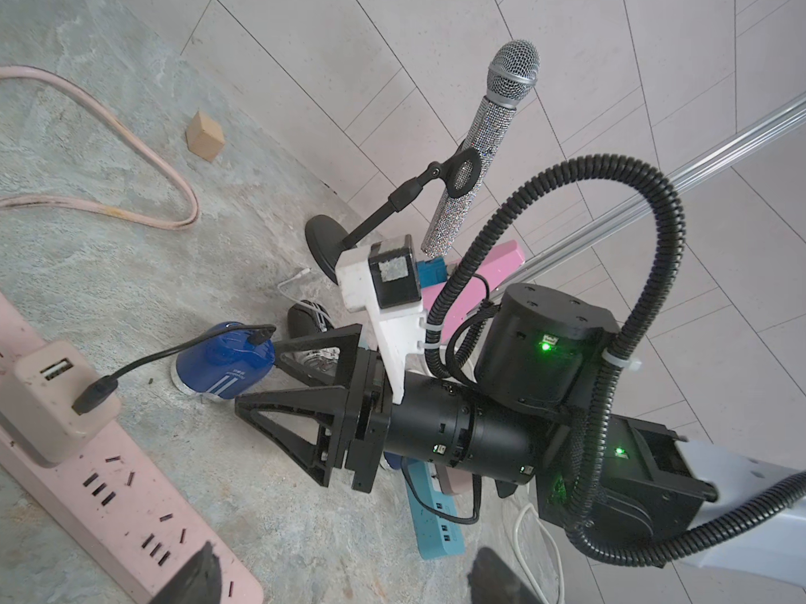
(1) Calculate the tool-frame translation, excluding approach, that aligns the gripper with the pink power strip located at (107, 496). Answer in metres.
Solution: The in-plane displacement from the gripper axis to the pink power strip located at (107, 496) amounts to 0.130 metres left and 0.076 metres down.
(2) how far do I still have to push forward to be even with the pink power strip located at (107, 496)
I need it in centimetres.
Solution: I'd say 9.0 centimetres.
